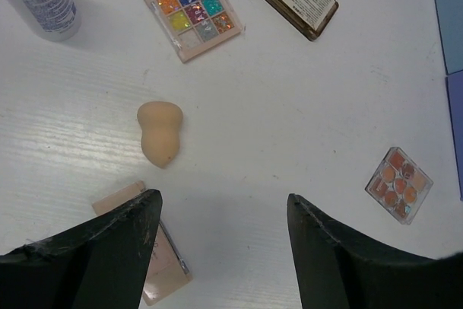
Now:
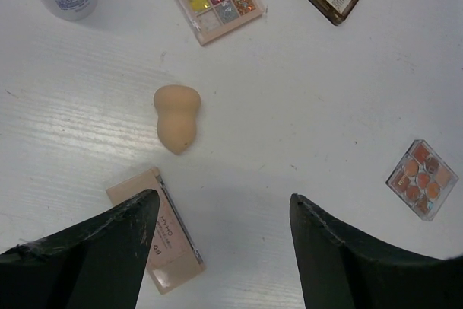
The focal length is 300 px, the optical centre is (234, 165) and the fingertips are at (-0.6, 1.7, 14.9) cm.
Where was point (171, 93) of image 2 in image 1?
[154, 109]
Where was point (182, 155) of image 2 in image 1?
[166, 168]
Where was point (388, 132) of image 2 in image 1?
[364, 141]
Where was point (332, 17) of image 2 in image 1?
[307, 33]
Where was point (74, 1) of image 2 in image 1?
[58, 23]
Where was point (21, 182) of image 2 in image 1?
[7, 199]
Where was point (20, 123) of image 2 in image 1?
[5, 141]
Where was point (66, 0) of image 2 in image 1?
[50, 23]
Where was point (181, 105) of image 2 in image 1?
[164, 121]
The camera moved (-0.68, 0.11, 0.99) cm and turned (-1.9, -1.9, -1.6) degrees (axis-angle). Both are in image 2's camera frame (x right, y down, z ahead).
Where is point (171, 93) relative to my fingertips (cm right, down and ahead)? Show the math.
In image 1: (154, 109)
Lens distortion: small
Without the rotation = (154, 109) rotated by (1.9, 1.9, 1.6) degrees = (166, 97)
Parallax in x = 166 − 171 = -5 px, too small to triangulate
Depth by eye ≈ 24.1 cm
Right of the camera = (x − centre x) × depth / focal length = (171 − 234) × 24.1 / 300 = -5.1 cm
Down from the camera = (y − centre y) × depth / focal length = (93 − 165) × 24.1 / 300 = -5.8 cm
Offset = (right, down, depth) − fingertips = (-5.1, -5.8, 24.1) − (-0.6, 1.7, 14.9) = (-4.5, -7.5, 9.2) cm
Between the fingers? no
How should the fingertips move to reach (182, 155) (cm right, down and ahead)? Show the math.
In image 1: (166, 168)
Lens distortion: small
Without the rotation = (166, 168) rotated by (1.9, 1.9, 1.6) degrees = (176, 156)
Parallax in x = 176 − 182 = -6 px, too small to triangulate
Depth by eye ≈ 27.3 cm
Right of the camera = (x − centre x) × depth / focal length = (182 − 234) × 27.3 / 300 = -4.7 cm
Down from the camera = (y − centre y) × depth / focal length = (155 − 165) × 27.3 / 300 = -0.9 cm
Offset = (right, down, depth) − fingertips = (-4.7, -0.9, 27.3) − (-0.6, 1.7, 14.9) = (-4.1, -2.6, 12.4) cm
Between the fingers? no
